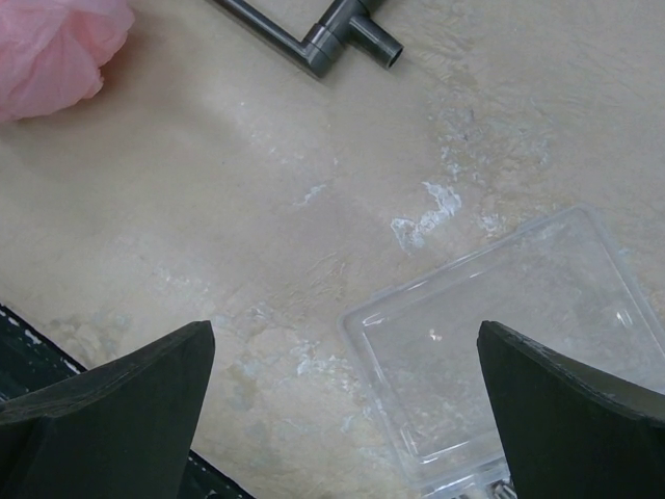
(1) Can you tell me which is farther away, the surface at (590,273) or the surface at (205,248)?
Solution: the surface at (205,248)
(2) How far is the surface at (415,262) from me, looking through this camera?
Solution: 34.0 cm
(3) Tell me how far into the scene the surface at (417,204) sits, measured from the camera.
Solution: 34.0 cm
